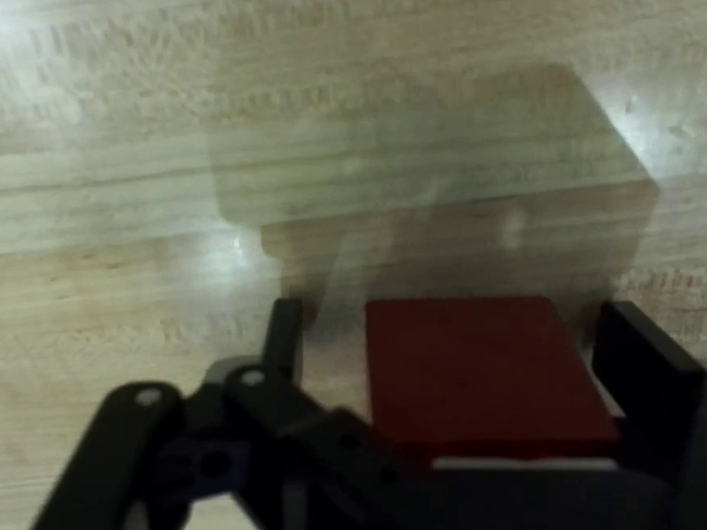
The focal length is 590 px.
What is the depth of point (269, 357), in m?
0.126
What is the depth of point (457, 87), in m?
0.129
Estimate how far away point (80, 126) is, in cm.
13.4
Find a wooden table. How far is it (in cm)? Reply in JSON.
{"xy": [30, 315], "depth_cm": 16.2}
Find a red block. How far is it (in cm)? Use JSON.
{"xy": [482, 363], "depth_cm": 13.5}
